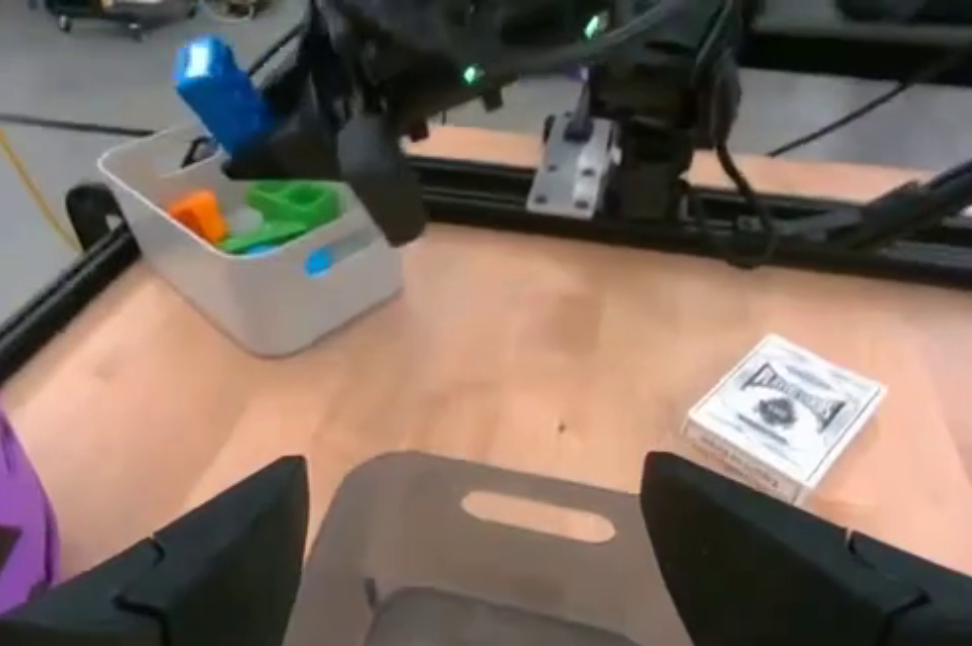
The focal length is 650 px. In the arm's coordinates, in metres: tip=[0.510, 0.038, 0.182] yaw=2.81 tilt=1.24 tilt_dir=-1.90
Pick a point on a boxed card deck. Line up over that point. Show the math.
Boxed card deck: at (784, 413)
Spot straight below the gripper: below the image
Offset right in the image ≈ 0.179 m
Offset up in the image ≈ 0.166 m
Image right, in the arm's axes = (cos(yaw), sin(yaw)) = (cos(2.81), sin(2.81)) = (-0.946, 0.326)
Image up, in the arm's axes = (-sin(yaw), cos(yaw)) = (-0.326, -0.946)
Move = offset right × image right + offset up × image up = 0.179 × (-0.946, 0.326) + 0.166 × (-0.326, -0.946) = (-0.223, -0.099) m
Goal = tip + move = (0.510, 0.038) + (-0.223, -0.099) = (0.287, -0.061) m
Length of the move = √((-0.223)² + (-0.099)²) = 0.244 m
Lined up before the move (within 0.02 m)? 0.244 ≥ 0.02, so no
